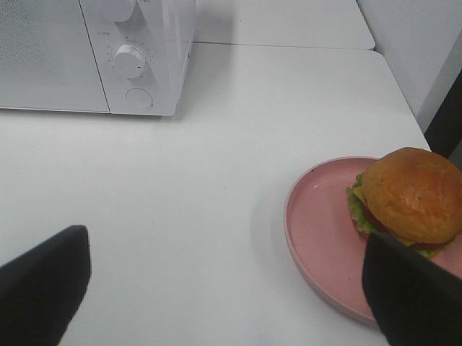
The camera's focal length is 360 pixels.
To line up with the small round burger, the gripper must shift right.
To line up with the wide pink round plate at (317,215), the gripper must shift right.
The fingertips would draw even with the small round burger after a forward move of 175 mm.
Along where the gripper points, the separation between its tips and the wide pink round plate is 248 mm.
